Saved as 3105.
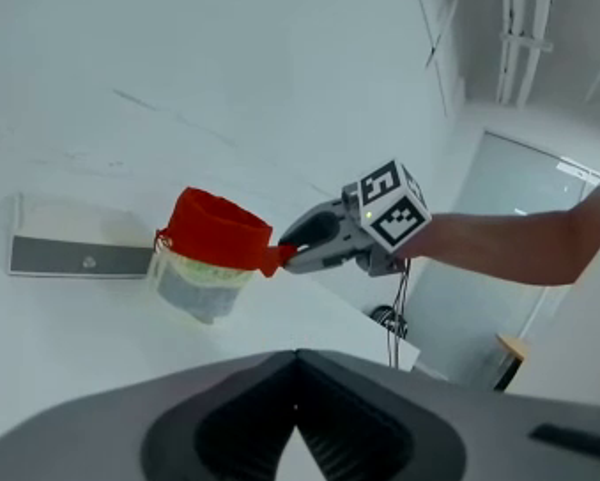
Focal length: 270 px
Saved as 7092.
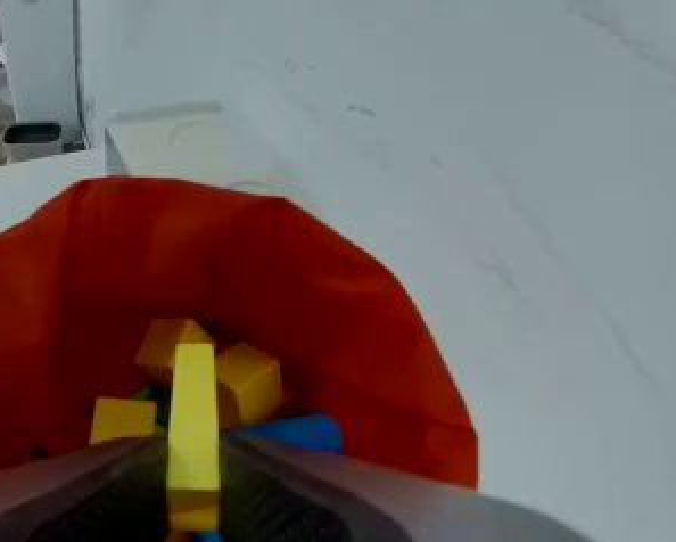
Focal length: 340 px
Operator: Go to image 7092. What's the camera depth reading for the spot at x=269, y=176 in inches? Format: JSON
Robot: {"result_in": 12.4}
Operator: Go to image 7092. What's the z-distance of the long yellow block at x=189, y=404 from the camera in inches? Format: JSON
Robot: {"result_in": 4.2}
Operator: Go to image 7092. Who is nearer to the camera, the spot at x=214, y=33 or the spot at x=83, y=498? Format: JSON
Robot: {"result": "spot at x=83, y=498"}
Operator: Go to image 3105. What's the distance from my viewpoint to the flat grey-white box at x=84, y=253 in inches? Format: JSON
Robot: {"result_in": 13.8}
